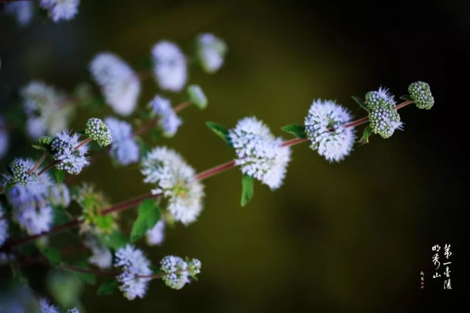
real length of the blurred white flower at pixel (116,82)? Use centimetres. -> around 2.8cm
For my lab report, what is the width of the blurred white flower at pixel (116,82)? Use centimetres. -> around 1.6cm
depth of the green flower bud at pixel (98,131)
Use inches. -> around 8.1in
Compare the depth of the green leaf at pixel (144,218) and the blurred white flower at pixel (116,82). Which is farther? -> the blurred white flower
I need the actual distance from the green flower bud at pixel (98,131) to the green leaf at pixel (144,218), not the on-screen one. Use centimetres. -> around 4.4cm
